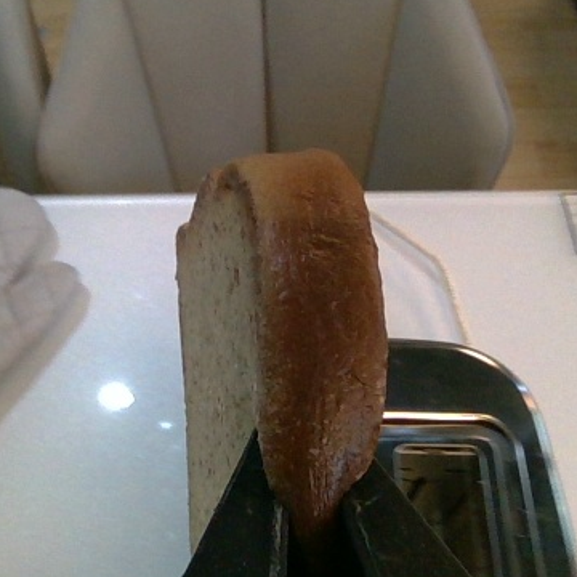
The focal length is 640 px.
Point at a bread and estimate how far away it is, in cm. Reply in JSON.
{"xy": [279, 281], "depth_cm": 8.1}
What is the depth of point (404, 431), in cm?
28.6
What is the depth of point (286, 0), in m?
0.660
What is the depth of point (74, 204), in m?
0.632
